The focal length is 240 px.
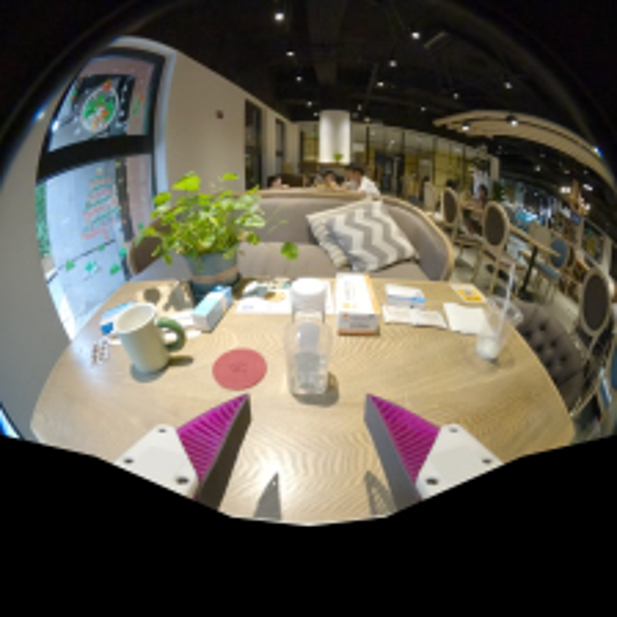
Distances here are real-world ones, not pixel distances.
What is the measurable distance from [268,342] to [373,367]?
18.7 cm

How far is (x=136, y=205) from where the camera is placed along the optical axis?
1.313m

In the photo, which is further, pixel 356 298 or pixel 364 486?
pixel 356 298

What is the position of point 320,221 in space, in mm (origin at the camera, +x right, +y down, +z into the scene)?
(69, -498, 1335)

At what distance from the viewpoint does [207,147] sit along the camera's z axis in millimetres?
1925

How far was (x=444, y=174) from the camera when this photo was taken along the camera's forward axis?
16.121 feet

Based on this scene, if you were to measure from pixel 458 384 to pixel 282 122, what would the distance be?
6391mm

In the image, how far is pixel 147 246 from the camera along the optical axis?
1160mm

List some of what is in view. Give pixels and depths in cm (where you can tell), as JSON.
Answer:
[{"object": "red coaster", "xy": [241, 367], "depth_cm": 36.9}, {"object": "clear plastic water bottle", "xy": [307, 337]}, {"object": "potted green plant", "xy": [202, 232], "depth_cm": 44.7}, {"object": "clear glass", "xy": [486, 334]}, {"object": "cushion", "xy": [359, 235], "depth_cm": 120.6}, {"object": "round wooden table", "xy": [414, 373], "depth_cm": 36.1}]

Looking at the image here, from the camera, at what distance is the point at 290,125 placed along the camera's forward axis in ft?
15.820

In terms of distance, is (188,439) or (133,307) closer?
(188,439)

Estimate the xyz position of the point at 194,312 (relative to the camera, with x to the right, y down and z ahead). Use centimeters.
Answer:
(-22.0, 0.9, 42.7)

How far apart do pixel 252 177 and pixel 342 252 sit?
11.092 feet

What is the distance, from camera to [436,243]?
1102mm

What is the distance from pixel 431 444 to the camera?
3.37 inches

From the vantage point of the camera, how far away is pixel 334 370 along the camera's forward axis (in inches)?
14.66

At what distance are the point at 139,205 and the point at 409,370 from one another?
195.5cm

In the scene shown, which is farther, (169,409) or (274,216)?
(274,216)
